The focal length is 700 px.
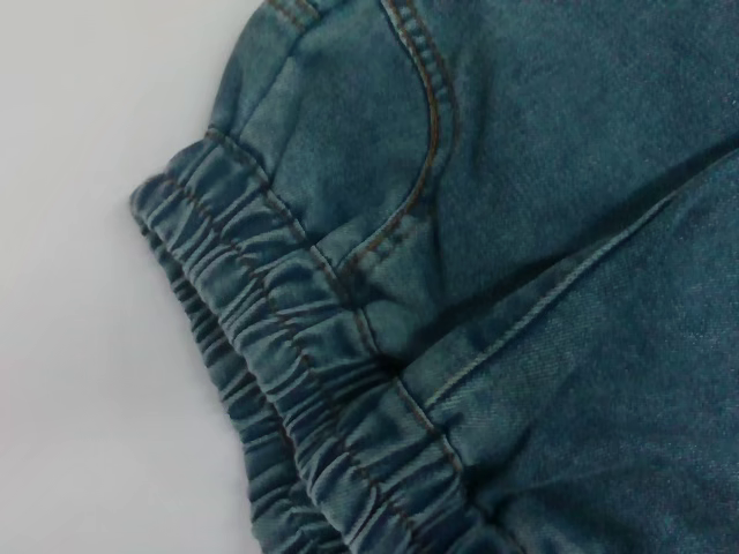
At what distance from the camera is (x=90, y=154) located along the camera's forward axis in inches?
10.65

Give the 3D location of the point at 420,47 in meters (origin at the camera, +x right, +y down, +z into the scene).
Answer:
(0.021, -0.084, 0.254)

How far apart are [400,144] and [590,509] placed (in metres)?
0.138

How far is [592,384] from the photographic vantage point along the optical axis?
232 millimetres

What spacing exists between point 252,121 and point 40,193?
8.8 cm

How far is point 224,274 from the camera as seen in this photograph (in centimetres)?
24.1

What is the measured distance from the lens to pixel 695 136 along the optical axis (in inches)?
9.66

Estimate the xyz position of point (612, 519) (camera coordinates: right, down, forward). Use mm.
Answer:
(80, 76, 226)

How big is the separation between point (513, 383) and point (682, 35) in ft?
0.448

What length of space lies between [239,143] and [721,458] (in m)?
0.190

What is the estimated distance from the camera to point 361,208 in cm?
25.0

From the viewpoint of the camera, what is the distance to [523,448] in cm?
22.9

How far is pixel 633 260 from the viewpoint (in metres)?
0.235

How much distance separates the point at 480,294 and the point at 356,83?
0.289 feet

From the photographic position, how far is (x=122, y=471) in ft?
0.834

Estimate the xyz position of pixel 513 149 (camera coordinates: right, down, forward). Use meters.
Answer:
(0.053, -0.046, 0.247)

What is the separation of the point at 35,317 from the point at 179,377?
2.38 inches

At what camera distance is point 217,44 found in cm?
27.1
